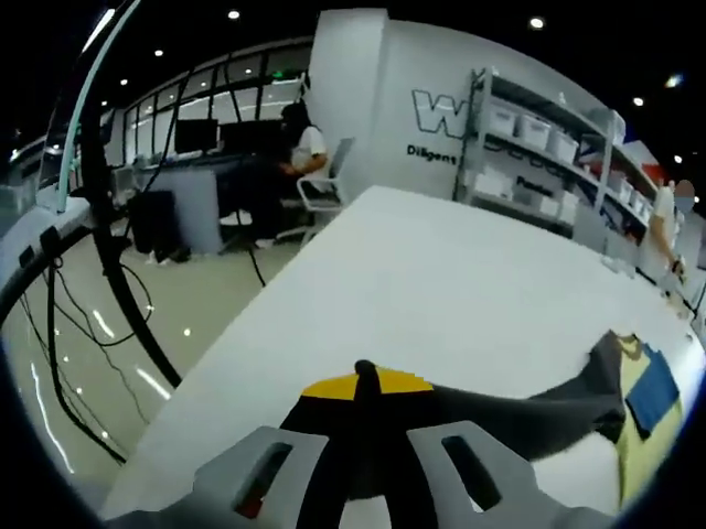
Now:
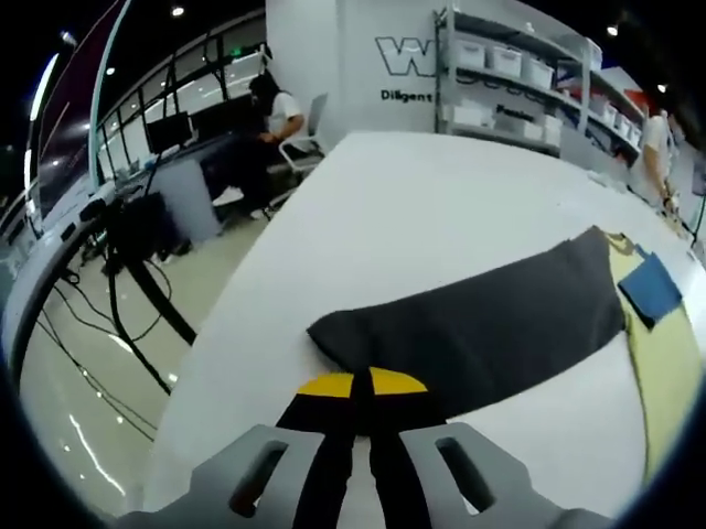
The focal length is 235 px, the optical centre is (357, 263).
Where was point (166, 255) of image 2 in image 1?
[162, 257]
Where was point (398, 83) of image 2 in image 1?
[426, 140]
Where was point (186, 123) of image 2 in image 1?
[215, 132]
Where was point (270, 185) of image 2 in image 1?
[281, 218]
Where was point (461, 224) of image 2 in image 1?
[484, 329]
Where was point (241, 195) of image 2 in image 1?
[249, 221]
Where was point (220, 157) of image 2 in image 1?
[236, 175]
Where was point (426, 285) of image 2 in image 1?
hidden
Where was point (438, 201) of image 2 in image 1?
[460, 293]
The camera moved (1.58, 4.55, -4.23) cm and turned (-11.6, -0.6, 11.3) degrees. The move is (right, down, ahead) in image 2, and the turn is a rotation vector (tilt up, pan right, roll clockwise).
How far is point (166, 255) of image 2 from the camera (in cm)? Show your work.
In image 1: (162, 257)
Lens distortion: too large to triangulate
Estimated depth ≈ 152.2 cm
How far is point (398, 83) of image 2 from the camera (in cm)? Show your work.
In image 1: (426, 140)
Lens distortion: too large to triangulate
Estimated depth ≈ 183.2 cm
